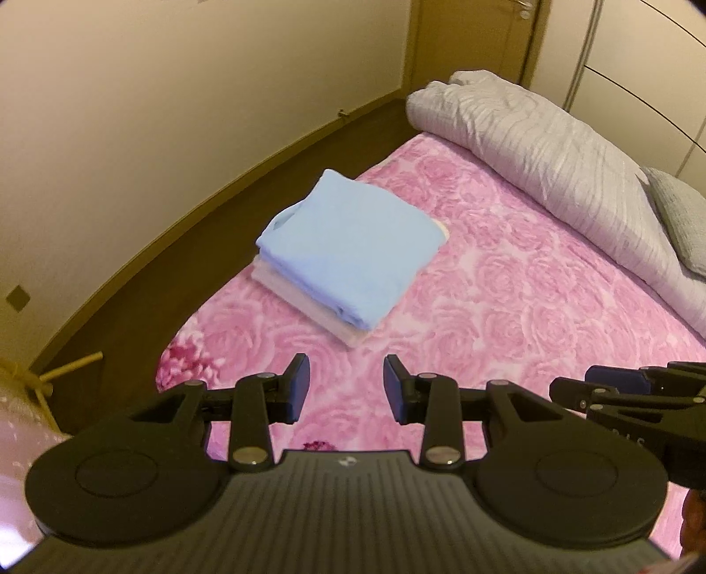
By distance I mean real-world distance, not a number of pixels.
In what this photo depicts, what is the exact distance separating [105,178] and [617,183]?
69.54 inches

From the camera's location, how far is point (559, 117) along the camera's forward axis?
2.992 ft

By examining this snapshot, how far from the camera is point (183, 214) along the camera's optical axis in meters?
1.394

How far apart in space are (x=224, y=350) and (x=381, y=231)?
333 mm

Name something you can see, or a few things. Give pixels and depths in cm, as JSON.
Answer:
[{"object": "grey duvet", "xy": [552, 146], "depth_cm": 76.5}, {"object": "bed", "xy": [508, 309], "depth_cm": 60.9}, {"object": "folded cream garment", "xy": [309, 305], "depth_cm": 53.5}]

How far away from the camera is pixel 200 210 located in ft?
4.802

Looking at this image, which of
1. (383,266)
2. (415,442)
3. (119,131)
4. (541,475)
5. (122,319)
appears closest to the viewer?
(541,475)

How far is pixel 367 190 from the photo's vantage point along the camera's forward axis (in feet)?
2.016

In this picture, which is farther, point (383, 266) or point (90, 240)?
point (90, 240)

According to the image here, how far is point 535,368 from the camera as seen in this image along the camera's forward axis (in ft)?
1.766

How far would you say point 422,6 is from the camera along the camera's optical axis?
5.364ft

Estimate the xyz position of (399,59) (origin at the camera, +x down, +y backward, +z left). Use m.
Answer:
(-1.685, -2.008, -0.376)

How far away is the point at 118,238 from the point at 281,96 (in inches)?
40.80

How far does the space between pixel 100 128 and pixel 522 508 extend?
1.335 meters

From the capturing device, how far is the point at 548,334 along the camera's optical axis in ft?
1.907

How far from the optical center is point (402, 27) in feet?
5.768

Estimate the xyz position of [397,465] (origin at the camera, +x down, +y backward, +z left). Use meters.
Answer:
(0.036, -0.059, -0.010)

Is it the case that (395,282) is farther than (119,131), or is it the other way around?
(119,131)
